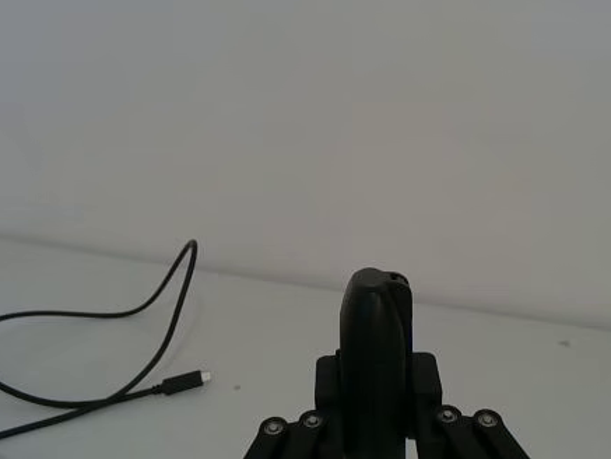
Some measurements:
distance pixel [424, 336] to pixel [271, 290] (millimetres) ... 161
camera-nearest of pixel [424, 336] and pixel [139, 129] ... pixel [424, 336]
direct distance pixel [439, 27]–pixel [202, 214] (millimetres) ... 292
lens-to-pixel [536, 46] distance (millimetres) ... 421
pixel [271, 290] depth value (millimetres) ... 537
line length pixel [209, 400] to pixel [139, 129] (millimetres) ... 286
pixel [209, 400] depth from viewpoint (millimetres) ... 398
pixel [439, 27] camera distance (millimetres) ... 437
